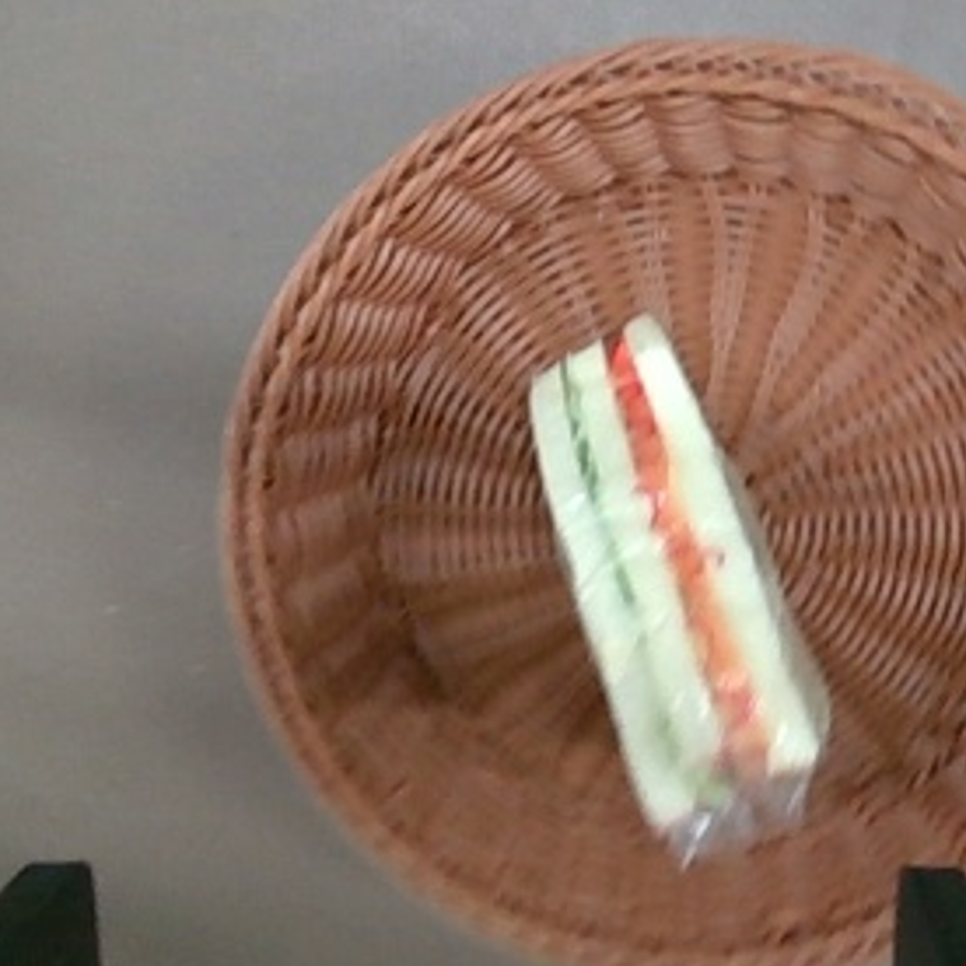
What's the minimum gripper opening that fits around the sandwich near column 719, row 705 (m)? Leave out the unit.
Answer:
0.054
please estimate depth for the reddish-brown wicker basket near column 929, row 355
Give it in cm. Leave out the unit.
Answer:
43.2
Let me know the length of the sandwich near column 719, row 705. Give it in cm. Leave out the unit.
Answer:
15.0
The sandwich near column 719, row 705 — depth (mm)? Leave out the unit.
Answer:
348
